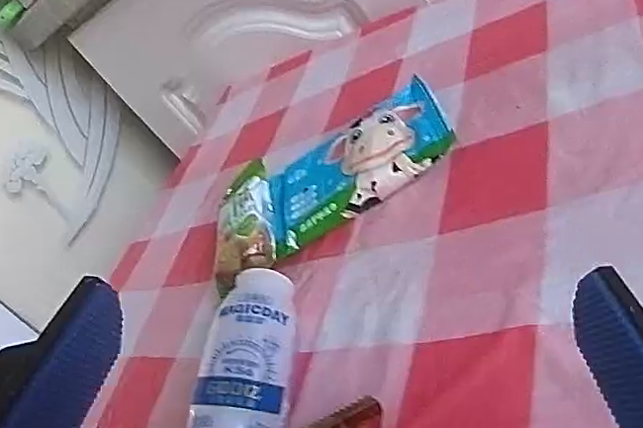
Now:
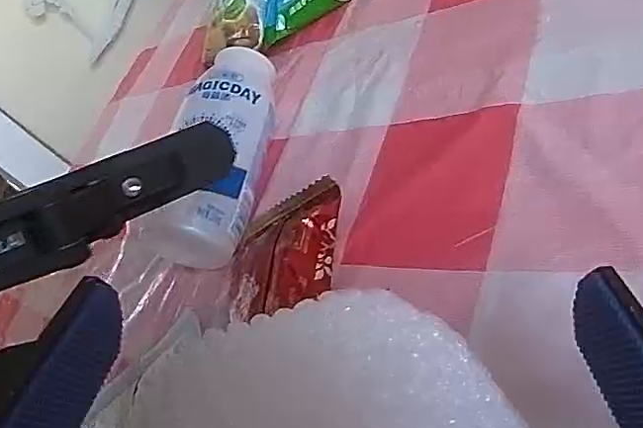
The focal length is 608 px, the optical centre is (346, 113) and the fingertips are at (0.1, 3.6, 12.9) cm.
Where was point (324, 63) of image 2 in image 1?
[340, 280]
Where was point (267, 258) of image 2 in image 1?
out of view
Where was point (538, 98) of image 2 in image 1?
[553, 317]
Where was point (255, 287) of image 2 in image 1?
out of view
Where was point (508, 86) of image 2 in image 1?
[526, 307]
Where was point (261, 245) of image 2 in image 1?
out of view
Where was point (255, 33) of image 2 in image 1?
[268, 249]
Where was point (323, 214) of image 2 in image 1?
out of view
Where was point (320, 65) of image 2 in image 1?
[335, 282]
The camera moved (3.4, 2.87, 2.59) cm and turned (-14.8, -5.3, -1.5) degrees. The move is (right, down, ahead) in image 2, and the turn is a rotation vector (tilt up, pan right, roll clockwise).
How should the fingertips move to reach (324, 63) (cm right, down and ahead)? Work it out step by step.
Match in image 1: (340, 280)
Lens distortion: small
Without the rotation = (340, 280) rotated by (14.8, 5.3, 1.5) degrees = (394, 120)
Disparity in x = 394 - 324 = 70 px
Pixels from centre = 394 - 346 = 48 px
Depth = (focal length * move right - pixels from centre * move ahead) / disparity = (608 * 3.4 - 48 * 2.59) / 70 = (2067.2 - 124.32) / 70 = 1942.88 / 70 = 27.8 cm
Right of the camera = (x - centre x) * depth / focal length = (324 - 346) * 27.8 / 608 = -1.0 cm
Down from the camera = (y - centre y) * depth / focal length = (63 - 113) * 27.8 / 608 = -2.3 cm
Offset = (right, down, depth) - fingertips = (-1.0, -2.3, 27.8) - (0.1, 3.6, 12.9) = (-1.1, -5.9, 14.9) cm
Between the fingers? no
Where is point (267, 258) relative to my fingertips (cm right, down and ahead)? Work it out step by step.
Match in image 1: out of view, so can't triangulate
Estimated depth: about 19.4 cm
Right of the camera: about -2.6 cm
Down from the camera: about 4.8 cm
Offset = (right, down, depth) - fingertips = (-2.6, 4.8, 19.4) - (0.1, 3.6, 12.9) = (-2.7, 1.2, 6.5) cm
Between the fingers? no
